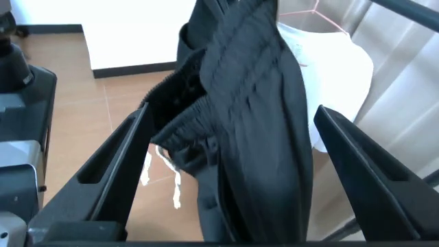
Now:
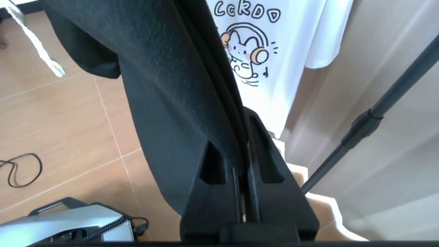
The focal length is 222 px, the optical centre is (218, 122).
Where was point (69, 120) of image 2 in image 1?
[78, 144]
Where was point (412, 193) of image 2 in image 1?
out of view
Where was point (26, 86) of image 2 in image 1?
hidden
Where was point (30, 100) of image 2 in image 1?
hidden
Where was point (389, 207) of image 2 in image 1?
out of view
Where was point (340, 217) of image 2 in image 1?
out of view
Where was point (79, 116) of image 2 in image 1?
[89, 141]
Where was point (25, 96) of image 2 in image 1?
hidden
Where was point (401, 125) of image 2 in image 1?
hidden
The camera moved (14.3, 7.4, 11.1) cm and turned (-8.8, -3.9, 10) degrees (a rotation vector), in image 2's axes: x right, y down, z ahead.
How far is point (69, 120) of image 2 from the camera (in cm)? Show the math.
In image 1: (78, 144)
Lens distortion: small
Without the rotation = (78, 144) rotated by (8.8, 3.9, -10) degrees = (102, 131)
Parallax in x = 102 - 69 = 33 px
Pixels from centre = 102 - 218 = -116 px
Depth = (focal length * move right - pixels from centre * move ahead) / parallax = (222 * 14.3 - (-116) * 11.1) / 33 = (3174.6 - (-1287.6)) / 33 = 4462.2 / 33 = 135.2 cm
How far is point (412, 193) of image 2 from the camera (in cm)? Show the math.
In image 1: out of view, so can't triangulate
Depth by eye ≈ 65.3 cm
